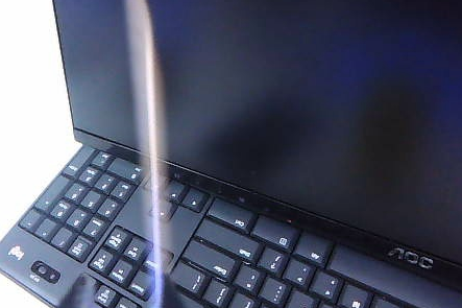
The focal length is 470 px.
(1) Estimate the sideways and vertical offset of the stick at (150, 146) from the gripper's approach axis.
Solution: 0.013 m to the left, 0.156 m down
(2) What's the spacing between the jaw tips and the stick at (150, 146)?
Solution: approx. 0.287 m
